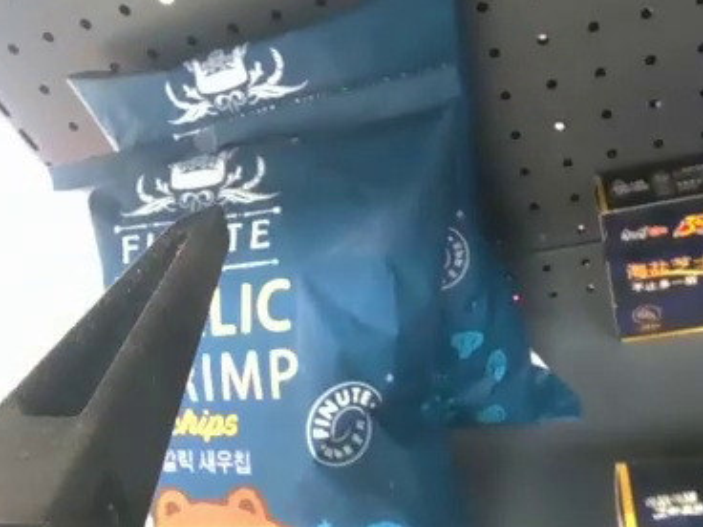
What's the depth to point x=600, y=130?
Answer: 33.6 cm
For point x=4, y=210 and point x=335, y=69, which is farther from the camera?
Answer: Point x=4, y=210
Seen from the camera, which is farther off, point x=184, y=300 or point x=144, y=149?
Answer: Point x=144, y=149
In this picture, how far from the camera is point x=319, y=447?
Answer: 23.3 cm
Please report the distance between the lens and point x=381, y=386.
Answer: 24.6 cm
